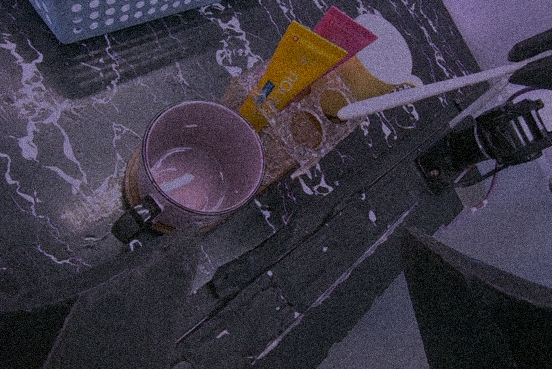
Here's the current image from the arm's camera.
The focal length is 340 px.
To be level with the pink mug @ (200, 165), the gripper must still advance 0.140 m.
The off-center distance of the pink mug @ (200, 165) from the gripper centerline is 0.094 m left.
